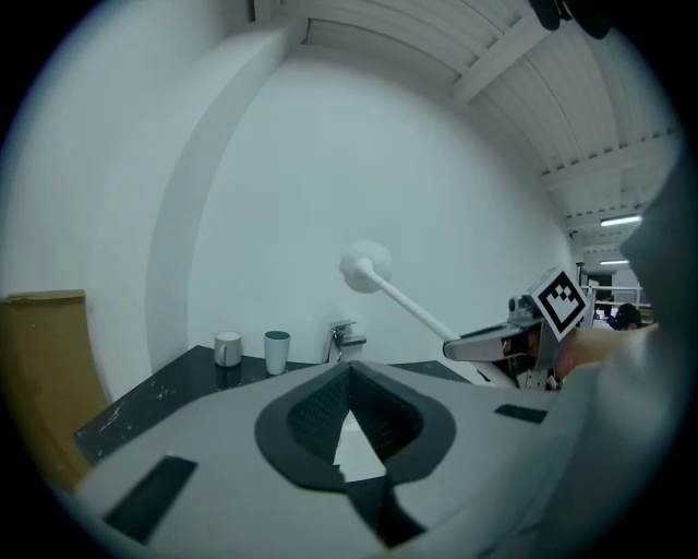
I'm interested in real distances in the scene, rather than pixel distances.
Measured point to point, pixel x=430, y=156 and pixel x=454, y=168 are 161 millimeters apart.
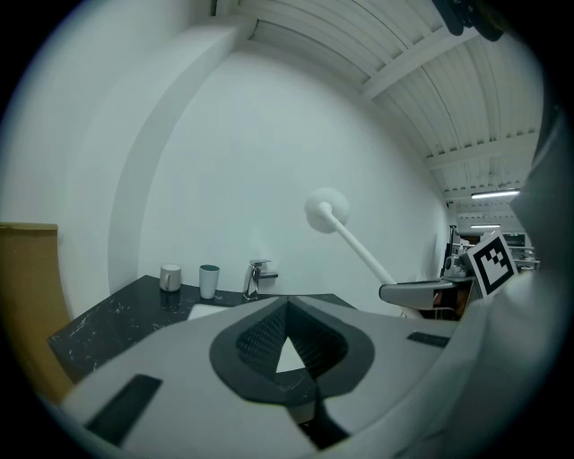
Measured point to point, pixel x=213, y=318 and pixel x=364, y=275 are 1089 millimeters apart.
